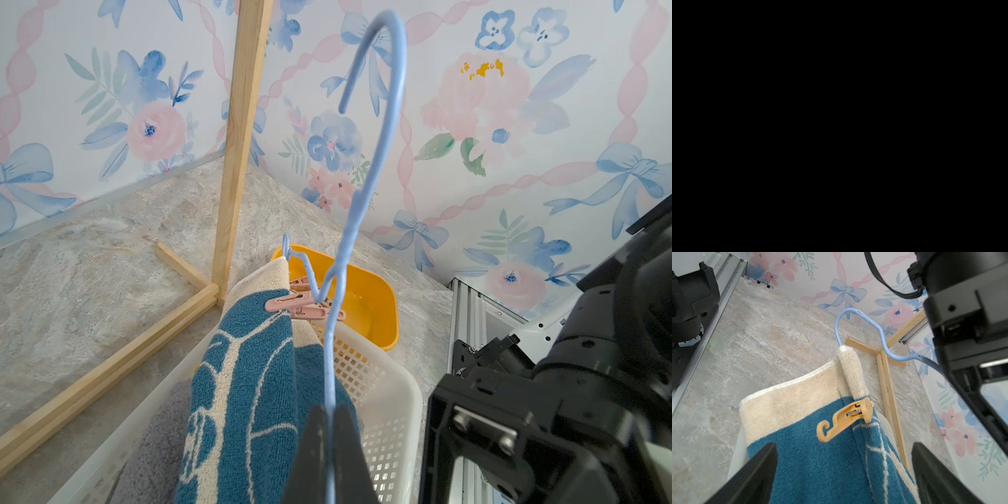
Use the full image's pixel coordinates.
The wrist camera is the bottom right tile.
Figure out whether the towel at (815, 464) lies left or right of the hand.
Left
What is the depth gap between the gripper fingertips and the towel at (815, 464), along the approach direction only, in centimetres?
4.7 centimetres
